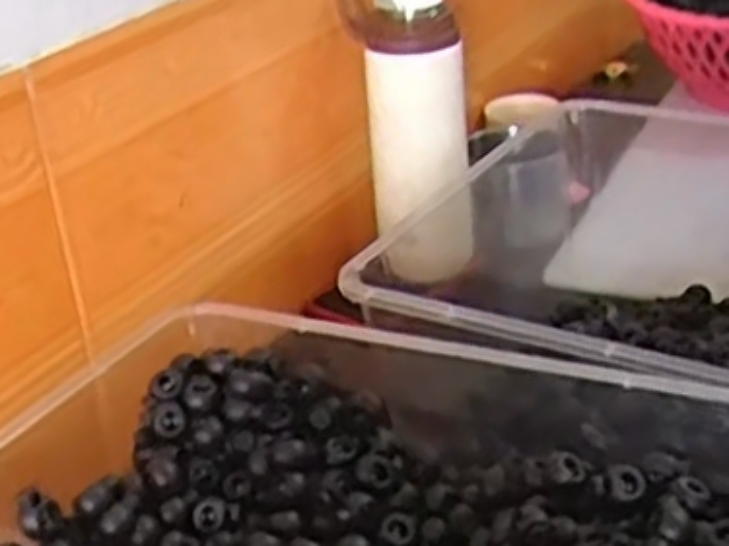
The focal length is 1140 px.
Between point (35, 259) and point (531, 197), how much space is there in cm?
40.5

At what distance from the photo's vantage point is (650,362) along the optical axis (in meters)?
0.483

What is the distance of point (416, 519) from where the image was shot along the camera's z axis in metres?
0.502

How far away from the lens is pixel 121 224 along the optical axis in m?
0.647

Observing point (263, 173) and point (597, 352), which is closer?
point (597, 352)

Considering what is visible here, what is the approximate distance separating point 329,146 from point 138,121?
219 mm

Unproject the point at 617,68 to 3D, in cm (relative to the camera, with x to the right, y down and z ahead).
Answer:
(27.0, -21.8, 122.5)

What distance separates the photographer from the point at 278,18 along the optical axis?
30.07 inches

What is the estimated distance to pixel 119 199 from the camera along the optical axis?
64.4 cm

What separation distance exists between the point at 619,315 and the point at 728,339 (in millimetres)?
155

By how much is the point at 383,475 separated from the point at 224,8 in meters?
0.336

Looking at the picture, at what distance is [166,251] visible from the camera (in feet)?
2.242

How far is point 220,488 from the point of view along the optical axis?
522 mm

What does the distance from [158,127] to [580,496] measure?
330 millimetres

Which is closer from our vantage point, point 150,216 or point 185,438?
point 185,438

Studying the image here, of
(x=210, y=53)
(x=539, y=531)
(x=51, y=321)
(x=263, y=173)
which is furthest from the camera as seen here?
(x=263, y=173)

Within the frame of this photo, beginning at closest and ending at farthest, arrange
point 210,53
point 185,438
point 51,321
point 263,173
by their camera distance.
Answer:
point 185,438
point 51,321
point 210,53
point 263,173

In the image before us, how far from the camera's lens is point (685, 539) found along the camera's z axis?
0.431 metres

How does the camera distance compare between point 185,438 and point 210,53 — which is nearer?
point 185,438

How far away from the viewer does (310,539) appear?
488 mm

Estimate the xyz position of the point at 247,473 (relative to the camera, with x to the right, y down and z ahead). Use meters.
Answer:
(-0.053, 0.091, 0.520)

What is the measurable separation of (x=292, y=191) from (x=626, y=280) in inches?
9.84

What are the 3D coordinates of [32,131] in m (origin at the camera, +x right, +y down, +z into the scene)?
(-0.170, -0.073, 0.580)
